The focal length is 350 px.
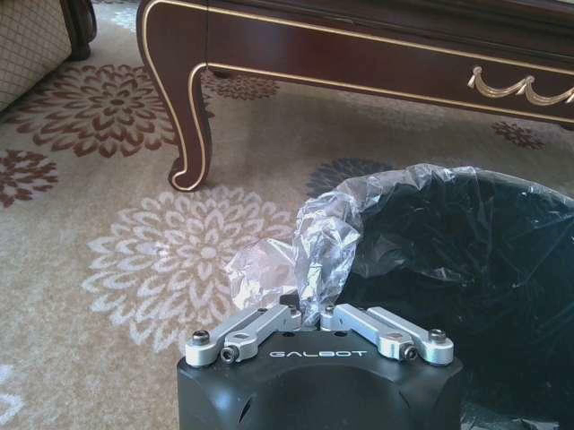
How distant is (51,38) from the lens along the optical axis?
106.3 cm

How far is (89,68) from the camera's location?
1.236 metres

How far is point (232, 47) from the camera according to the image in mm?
631

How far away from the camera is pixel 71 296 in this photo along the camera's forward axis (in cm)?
61.3

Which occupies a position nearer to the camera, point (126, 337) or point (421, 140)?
point (126, 337)

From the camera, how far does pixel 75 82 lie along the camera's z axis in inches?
45.25

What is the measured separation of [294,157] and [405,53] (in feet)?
1.509

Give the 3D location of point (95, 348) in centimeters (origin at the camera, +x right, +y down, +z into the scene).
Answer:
(-30.8, 20.3, 55.6)

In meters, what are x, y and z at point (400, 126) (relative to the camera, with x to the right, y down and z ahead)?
(0.410, -0.348, 1.307)

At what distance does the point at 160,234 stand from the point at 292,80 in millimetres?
415

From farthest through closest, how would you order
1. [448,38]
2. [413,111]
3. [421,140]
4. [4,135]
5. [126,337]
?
[413,111]
[421,140]
[4,135]
[448,38]
[126,337]

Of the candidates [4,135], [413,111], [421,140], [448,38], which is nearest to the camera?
[448,38]

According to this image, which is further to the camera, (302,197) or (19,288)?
(302,197)

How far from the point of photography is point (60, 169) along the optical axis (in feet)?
2.763

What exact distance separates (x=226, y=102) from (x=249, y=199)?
51.2 centimetres

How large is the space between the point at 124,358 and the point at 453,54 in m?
0.775

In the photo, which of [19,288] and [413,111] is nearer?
[19,288]

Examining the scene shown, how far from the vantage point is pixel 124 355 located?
55.6 centimetres

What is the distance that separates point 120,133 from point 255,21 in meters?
0.577

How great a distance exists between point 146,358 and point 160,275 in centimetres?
16.6

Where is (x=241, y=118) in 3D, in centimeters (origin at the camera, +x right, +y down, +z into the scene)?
(-15.7, -33.4, 115.7)

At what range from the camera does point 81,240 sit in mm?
703

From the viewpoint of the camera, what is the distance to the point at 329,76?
2.205 ft
